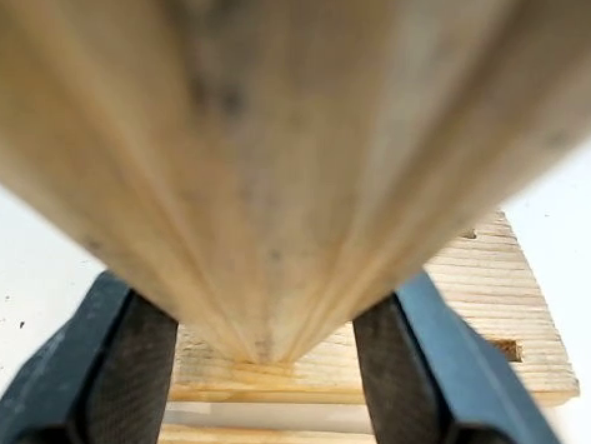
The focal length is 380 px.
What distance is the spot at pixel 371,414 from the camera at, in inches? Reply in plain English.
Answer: The distance between the lens and the spot at pixel 371,414 is 3 in.
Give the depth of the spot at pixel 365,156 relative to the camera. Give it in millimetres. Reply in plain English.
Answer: From the viewpoint of this photo, the spot at pixel 365,156 is 46 mm away.
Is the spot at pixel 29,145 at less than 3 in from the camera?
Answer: yes
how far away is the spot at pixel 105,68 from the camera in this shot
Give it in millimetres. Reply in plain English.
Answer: Seen from the camera, the spot at pixel 105,68 lies at a depth of 37 mm.
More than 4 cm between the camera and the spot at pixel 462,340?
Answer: yes
